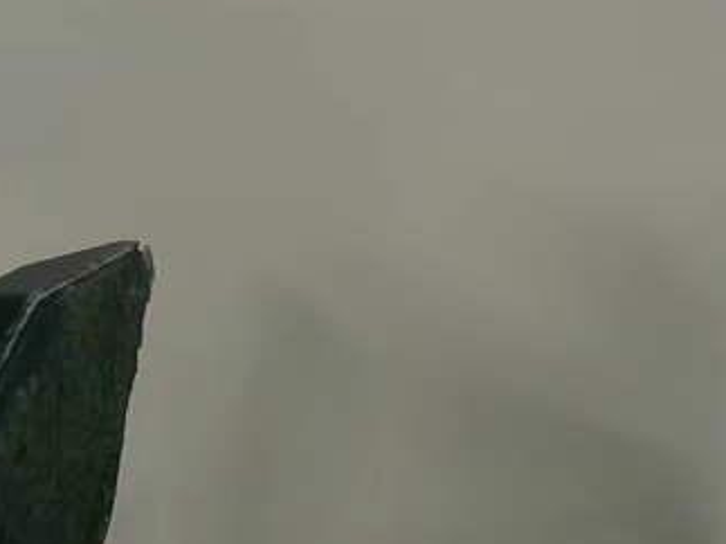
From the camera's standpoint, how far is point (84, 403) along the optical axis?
0.08 meters

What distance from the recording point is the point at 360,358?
0.433ft

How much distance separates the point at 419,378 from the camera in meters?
0.13

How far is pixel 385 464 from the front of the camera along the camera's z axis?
120mm

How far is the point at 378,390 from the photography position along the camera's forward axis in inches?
5.05

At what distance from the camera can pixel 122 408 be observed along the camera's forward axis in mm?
90

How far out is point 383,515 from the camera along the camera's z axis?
0.12m
